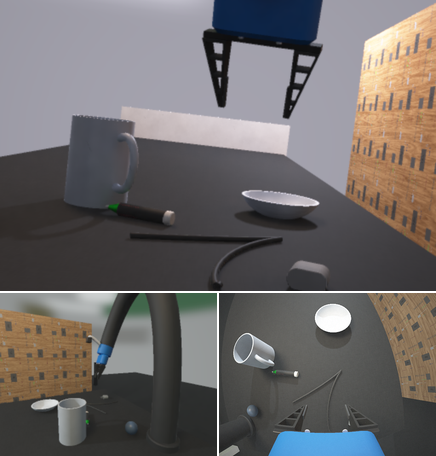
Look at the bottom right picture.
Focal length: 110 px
Please find the distance between the marker and the gripper's fingertips.
Answer:
Something like 179 millimeters.
How should I move, left or right, to get my gripper in line with the mug?
Answer:
Left, as far as I can tell.
how far the bowl from gripper fingers
Answer:
The gap is 269 millimeters.
Can you tell me how I should move the hand, sideways, vertically and forward or back, to get to the ball?
Answer:
Estimate: 228 millimeters left, 86 millimeters down and 91 millimeters forward.
How big a vertical shift, in the tool frame, aims the gripper at the mug?
Answer:
Should be 90 millimeters up.
How much reach is still needed along the approach axis to get level with the mug?
Answer:
Estimated 85 millimeters.
